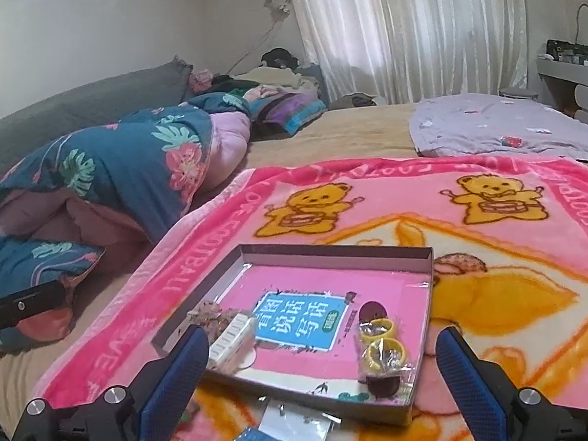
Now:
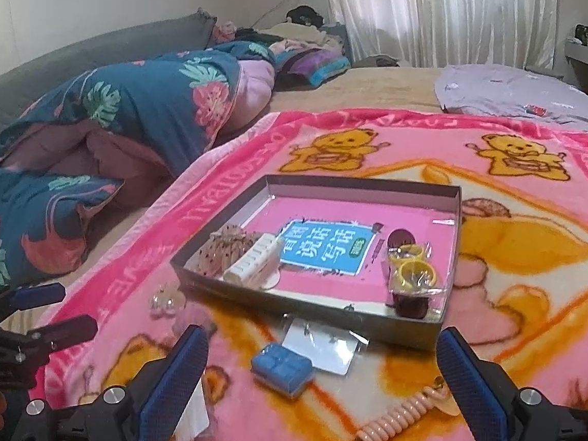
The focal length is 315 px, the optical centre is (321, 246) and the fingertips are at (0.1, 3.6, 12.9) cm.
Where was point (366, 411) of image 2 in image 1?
out of view
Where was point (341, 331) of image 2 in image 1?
[315, 412]
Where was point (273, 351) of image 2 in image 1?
[250, 435]
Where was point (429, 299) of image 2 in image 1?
[400, 376]
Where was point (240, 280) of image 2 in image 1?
[216, 365]
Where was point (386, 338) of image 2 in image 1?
[359, 416]
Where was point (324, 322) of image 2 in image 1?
[298, 404]
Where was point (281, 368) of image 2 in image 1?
out of view
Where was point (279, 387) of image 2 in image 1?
out of view
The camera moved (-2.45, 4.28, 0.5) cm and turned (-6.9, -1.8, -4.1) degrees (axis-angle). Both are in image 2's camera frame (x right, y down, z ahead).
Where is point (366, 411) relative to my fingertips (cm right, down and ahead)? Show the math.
Same point in image 1: out of view, so can't triangulate
Estimated depth ≈ 21.2 cm
Right of the camera ≈ 3.4 cm
Down from the camera ≈ 12.4 cm
Offset = (right, down, depth) − fingertips = (3.4, 12.4, 21.2) − (0.1, 3.6, 12.9) = (3.3, 8.8, 8.3) cm
Is that point where the fingertips would close? no
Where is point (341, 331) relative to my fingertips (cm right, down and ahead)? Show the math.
Same point in image 1: (315, 412)
Lens distortion: too large to triangulate
Estimated depth ≈ 26.4 cm
Right of the camera ≈ 1.8 cm
Down from the camera ≈ 7.3 cm
Offset = (right, down, depth) − fingertips = (1.8, 7.3, 26.4) − (0.1, 3.6, 12.9) = (1.7, 3.7, 13.5) cm
Is that point where the fingertips would close? no
